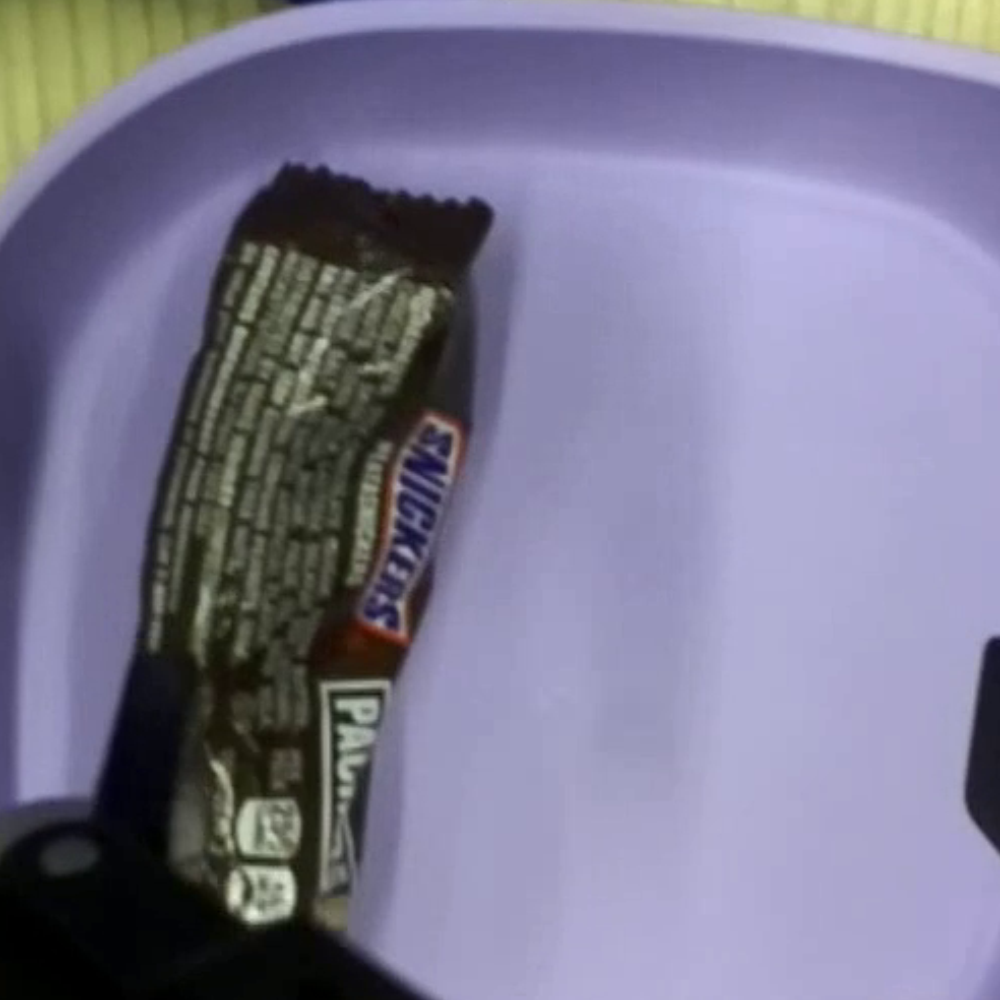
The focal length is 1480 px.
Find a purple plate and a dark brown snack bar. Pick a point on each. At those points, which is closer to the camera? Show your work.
Purple plate: pixel (909, 411), depth ≈ 21.2 cm
Dark brown snack bar: pixel (322, 427), depth ≈ 17.7 cm
Compare the depths: 17.7 < 21.2
Closer: dark brown snack bar
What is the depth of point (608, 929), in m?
0.224
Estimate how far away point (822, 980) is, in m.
0.230
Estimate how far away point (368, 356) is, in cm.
17.4
